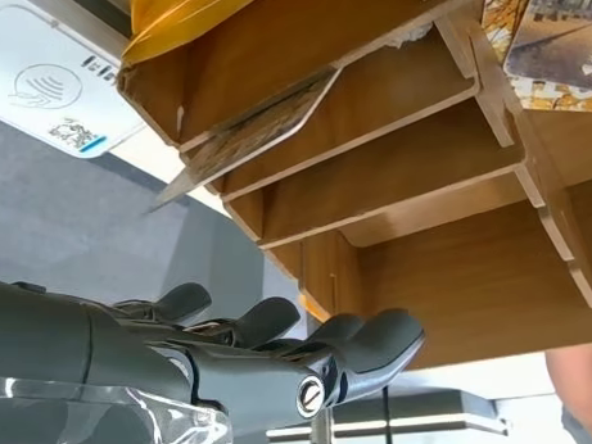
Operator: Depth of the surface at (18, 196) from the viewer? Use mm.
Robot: I'd estimate 2059 millimeters.
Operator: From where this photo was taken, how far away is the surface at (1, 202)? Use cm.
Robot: Roughly 210.0 centimeters from the viewpoint.
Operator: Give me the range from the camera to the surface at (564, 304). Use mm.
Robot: That's 214 millimeters.
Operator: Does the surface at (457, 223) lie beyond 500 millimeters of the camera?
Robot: no
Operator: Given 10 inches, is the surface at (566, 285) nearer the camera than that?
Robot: yes
